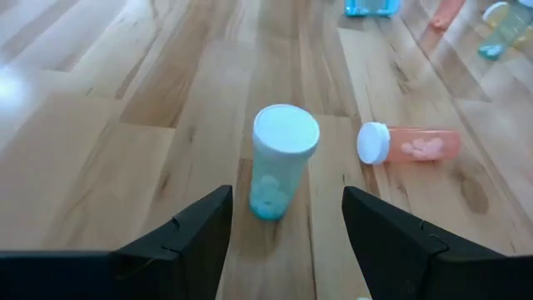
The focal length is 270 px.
Operator: Laying a cloth over one half of the frame, left or right, which half leaves the pink bottle at (409,143) uncovered?
Robot: left
Operator: If this were one lens of a stereo pair, which would show the larger disparity between left and right images: the pink bottle at (409,143) or the upright blue bottle at (279,162)?
Robot: the upright blue bottle
Operator: Scanning the photo from the right edge inward, does the pink bottle at (409,143) show up earlier than the upright blue bottle at (279,162)?
Robot: yes
